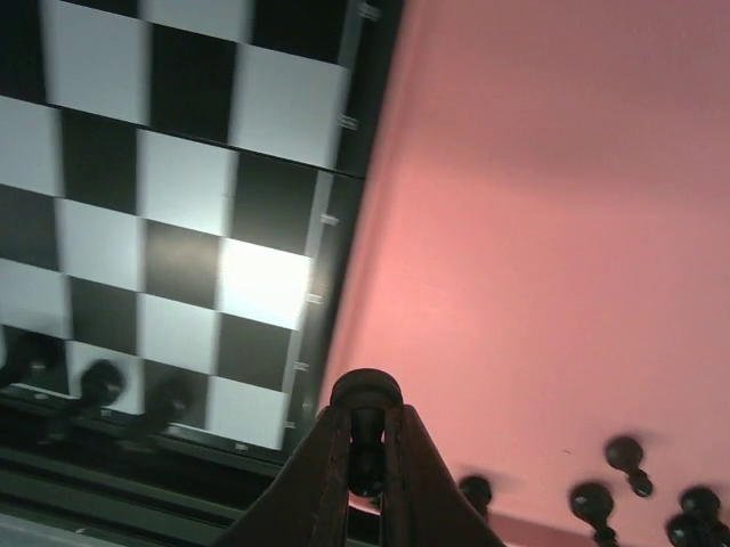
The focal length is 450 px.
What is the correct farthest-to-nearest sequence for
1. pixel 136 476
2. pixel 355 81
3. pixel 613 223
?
pixel 136 476, pixel 613 223, pixel 355 81

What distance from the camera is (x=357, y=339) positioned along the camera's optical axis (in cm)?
18.6

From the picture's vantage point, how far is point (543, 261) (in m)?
0.166

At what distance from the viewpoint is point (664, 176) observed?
15.0 centimetres

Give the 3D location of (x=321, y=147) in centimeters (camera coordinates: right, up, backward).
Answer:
(-1.5, 4.1, -14.6)

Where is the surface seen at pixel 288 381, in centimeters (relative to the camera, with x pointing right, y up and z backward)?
(-3.2, -4.5, -18.5)

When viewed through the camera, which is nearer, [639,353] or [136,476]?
[639,353]

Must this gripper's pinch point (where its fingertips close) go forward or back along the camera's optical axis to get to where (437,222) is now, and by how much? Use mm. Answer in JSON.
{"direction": "forward", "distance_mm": 69}

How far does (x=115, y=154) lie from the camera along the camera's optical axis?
6.07 inches

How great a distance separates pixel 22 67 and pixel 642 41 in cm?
19.9

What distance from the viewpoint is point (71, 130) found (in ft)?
0.500

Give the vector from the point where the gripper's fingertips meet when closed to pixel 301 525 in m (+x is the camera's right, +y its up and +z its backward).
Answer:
(-0.008, 0.005, 0.045)

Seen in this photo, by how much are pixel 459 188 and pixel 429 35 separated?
50mm

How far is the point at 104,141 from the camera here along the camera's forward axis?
153mm

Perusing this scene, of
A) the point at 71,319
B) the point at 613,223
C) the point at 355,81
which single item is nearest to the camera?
the point at 355,81

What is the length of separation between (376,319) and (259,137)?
83 mm

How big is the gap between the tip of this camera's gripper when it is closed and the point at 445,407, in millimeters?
111

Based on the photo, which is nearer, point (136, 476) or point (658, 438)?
point (658, 438)

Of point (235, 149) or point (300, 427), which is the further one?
point (300, 427)

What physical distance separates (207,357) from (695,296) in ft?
0.629

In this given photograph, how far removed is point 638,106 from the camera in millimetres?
142

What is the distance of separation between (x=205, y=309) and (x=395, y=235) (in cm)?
8.0

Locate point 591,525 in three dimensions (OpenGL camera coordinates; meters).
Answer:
(0.103, -0.116, -0.201)

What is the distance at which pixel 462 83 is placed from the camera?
14.5cm

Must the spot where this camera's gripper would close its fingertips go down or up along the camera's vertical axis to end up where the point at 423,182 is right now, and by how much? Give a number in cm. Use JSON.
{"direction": "up", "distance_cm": 6.6}

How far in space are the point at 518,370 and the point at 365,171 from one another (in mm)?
105

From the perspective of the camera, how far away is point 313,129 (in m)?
0.145
